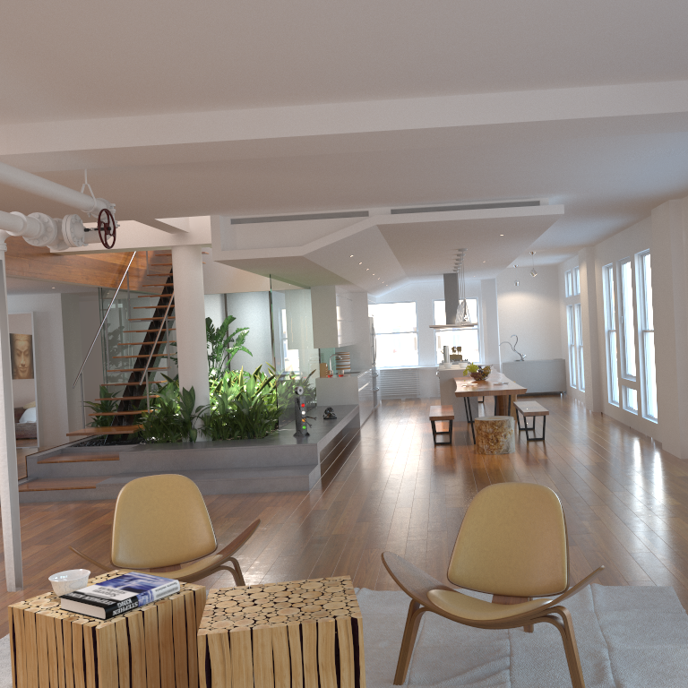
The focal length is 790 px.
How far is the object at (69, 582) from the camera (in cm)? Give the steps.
Opposite edges: (52, 587), (90, 572)
True size ≈ 15.9 cm
Apparent size = √((90 − 52)² + (587 − 572)²) = 41 px
Distance = focal length × true size / apparent size = 790 × 15.9 / 41 = 306.4 cm
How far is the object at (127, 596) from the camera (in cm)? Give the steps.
Opposite edges: (60, 606), (179, 583)
True size ≈ 46.1 cm
Apparent size = √((179 − 60)² + (606 − 583)²) = 121 px
Distance = focal length × true size / apparent size = 790 × 46.1 / 121 = 301.0 cm
